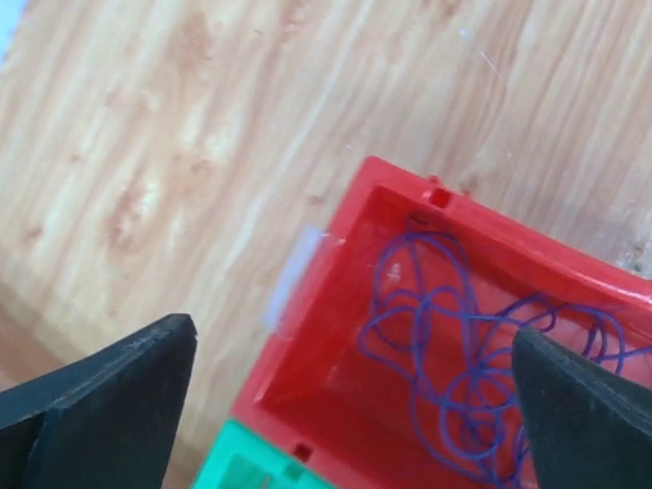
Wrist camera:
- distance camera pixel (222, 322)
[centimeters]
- 31.9 centimeters
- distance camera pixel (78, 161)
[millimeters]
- 366 millimeters
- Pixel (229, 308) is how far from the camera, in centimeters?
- 31.9 centimeters
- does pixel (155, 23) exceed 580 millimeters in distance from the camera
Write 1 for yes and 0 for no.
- 0
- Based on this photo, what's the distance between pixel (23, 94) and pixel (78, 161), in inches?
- 2.8 inches
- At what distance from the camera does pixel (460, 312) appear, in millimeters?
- 272 millimeters
